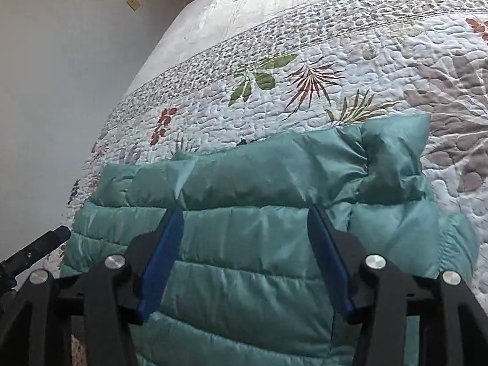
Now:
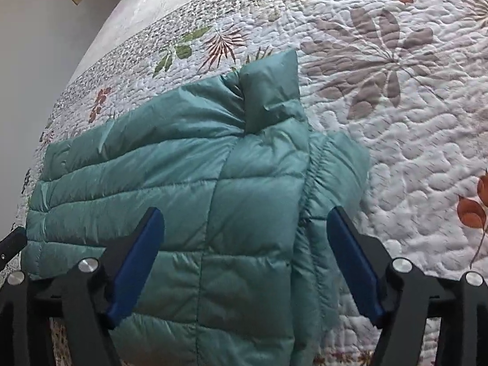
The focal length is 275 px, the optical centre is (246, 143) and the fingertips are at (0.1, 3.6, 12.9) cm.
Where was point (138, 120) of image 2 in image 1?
[231, 171]
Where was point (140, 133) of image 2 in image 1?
[234, 189]
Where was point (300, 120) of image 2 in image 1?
[429, 198]
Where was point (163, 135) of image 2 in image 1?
[265, 197]
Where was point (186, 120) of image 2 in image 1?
[295, 183]
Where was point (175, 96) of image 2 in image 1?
[281, 149]
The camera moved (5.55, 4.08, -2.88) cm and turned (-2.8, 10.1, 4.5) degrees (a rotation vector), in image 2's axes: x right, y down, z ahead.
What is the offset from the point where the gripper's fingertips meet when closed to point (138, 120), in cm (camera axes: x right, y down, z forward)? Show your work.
Match in image 1: (231, 171)
Lens distortion: too large to triangulate
Estimated depth ≈ 27.5 cm
Right of the camera ≈ -11.4 cm
Down from the camera ≈ -2.4 cm
From the fingertips = (right, down, depth) − fingertips = (-11.4, -2.4, 27.5) − (0.1, 3.6, 12.9) = (-11.5, -6.0, 14.6) cm
Between the fingers? no
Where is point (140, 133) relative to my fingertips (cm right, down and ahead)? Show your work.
Match in image 1: (234, 189)
Lens distortion: too large to triangulate
Estimated depth ≈ 26.3 cm
Right of the camera ≈ -10.7 cm
Down from the camera ≈ -1.0 cm
From the fingertips = (right, down, depth) − fingertips = (-10.7, -1.0, 26.3) − (0.1, 3.6, 12.9) = (-10.8, -4.6, 13.4) cm
Between the fingers? no
